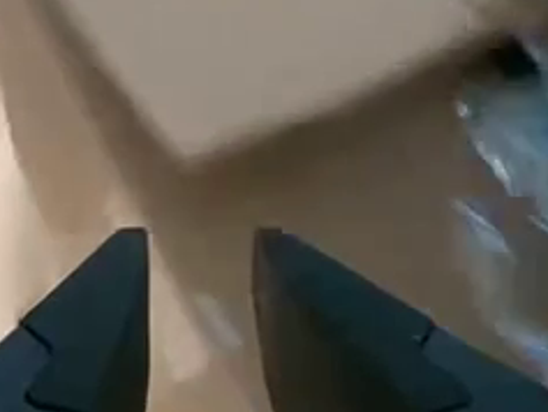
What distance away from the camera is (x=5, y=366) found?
6.4 centimetres

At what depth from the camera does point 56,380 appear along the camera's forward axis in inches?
2.44

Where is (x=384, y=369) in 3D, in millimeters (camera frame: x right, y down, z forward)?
(9, 14, 70)

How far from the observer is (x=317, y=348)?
3.27 inches

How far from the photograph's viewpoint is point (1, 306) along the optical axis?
437 millimetres

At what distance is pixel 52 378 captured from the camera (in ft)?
0.20

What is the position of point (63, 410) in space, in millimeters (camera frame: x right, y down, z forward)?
(-16, 16, 57)

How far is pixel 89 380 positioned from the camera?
62mm

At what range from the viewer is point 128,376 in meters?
0.07

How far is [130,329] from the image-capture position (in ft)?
0.25

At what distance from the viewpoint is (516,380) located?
0.07 m

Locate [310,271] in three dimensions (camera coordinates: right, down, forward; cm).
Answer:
(0.4, 0.8, 9.2)
